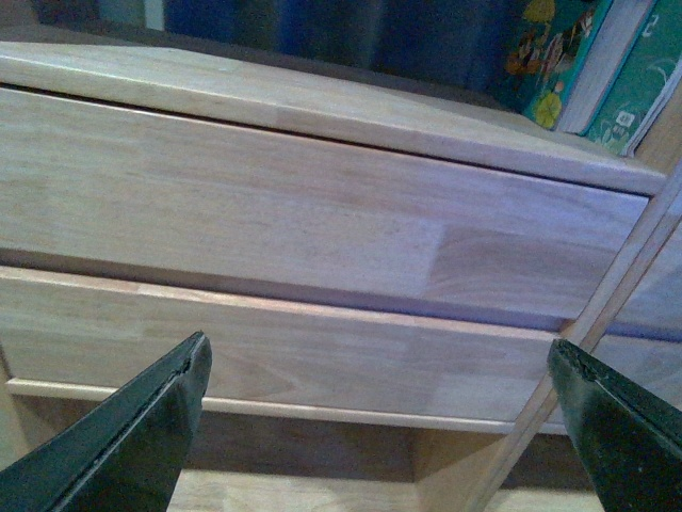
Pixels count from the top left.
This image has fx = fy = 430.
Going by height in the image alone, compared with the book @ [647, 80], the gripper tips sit lower.
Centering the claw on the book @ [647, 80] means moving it 25.2 centimetres right and 2.4 centimetres up.
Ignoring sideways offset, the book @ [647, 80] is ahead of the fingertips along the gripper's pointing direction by 30.9 centimetres.
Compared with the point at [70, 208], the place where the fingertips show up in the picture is lower.
